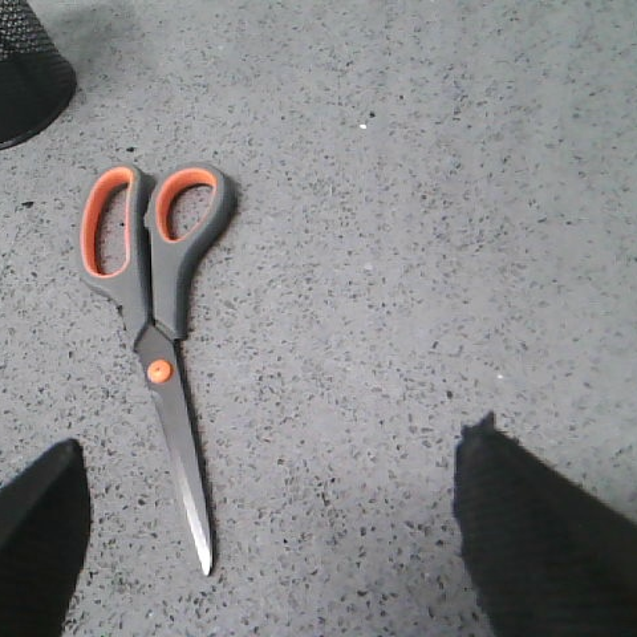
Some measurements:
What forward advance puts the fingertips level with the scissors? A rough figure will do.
0.18m
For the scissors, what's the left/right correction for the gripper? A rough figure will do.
0.05m left
